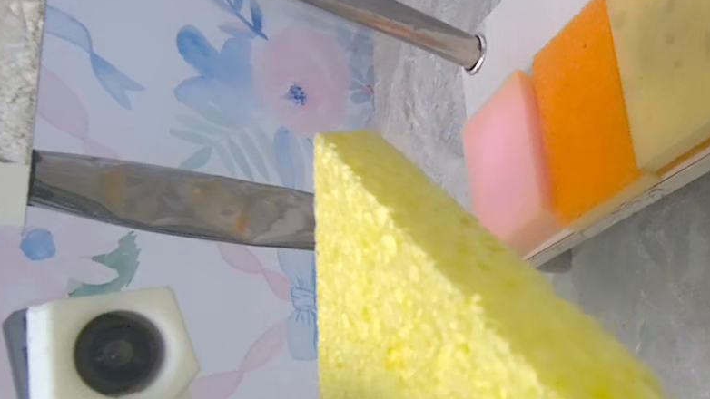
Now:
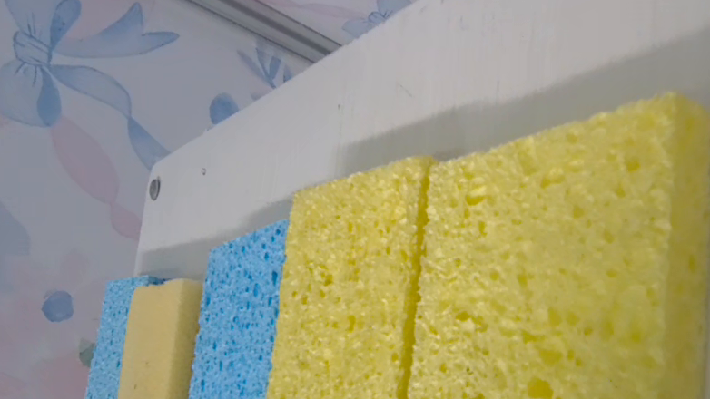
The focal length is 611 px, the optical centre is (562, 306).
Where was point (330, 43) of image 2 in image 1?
out of view
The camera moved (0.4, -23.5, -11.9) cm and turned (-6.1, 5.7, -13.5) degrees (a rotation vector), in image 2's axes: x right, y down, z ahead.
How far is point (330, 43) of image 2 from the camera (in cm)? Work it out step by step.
In image 1: out of view, so can't triangulate
Estimated depth ≈ 80.0 cm
